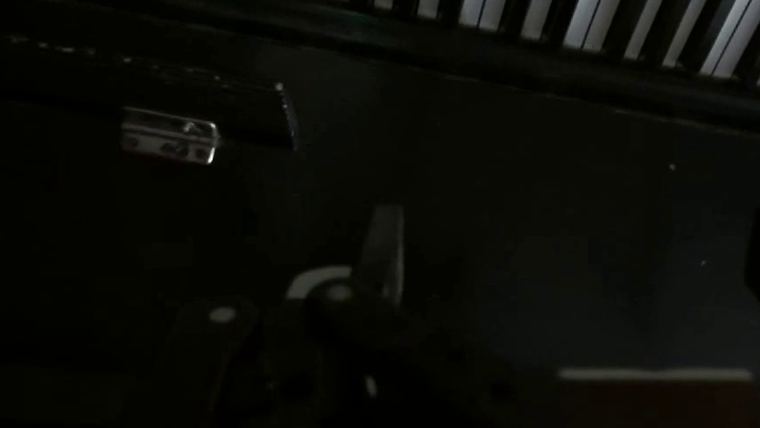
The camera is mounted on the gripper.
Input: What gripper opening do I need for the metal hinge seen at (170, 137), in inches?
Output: 0.8 in
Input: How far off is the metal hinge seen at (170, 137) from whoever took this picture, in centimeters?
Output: 31.6 cm
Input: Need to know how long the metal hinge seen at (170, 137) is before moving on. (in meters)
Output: 0.046 m
